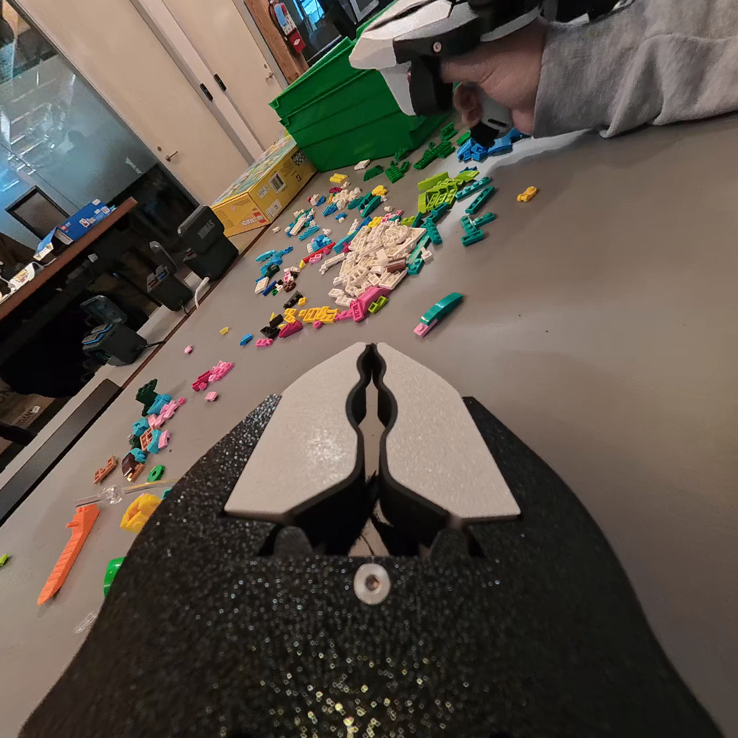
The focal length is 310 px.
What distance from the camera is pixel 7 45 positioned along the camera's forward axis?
2.470 meters

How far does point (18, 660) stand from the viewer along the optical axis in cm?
21.6

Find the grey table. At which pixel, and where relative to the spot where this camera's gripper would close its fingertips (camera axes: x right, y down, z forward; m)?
(599,319), offset (0.117, -0.016, 0.015)

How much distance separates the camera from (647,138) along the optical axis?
219 millimetres

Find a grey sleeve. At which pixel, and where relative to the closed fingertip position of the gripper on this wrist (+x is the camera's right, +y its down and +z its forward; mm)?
(639, 68), offset (173, -184, 55)

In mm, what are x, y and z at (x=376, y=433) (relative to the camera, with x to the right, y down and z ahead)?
(5, 38, 184)

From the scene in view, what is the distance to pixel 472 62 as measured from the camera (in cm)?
23.1

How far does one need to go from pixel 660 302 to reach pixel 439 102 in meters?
0.231

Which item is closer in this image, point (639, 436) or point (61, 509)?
point (639, 436)

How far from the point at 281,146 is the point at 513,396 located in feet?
2.315

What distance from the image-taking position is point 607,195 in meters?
0.206

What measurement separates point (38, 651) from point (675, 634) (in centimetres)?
35.6

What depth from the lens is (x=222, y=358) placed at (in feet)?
1.116

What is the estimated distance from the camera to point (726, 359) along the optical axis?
12.3cm

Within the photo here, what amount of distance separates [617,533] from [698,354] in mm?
83

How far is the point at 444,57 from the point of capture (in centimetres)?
23.0

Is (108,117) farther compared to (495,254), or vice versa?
(108,117)

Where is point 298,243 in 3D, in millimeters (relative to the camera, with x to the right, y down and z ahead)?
(-100, -178, 437)

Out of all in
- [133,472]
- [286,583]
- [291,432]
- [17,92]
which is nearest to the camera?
[286,583]
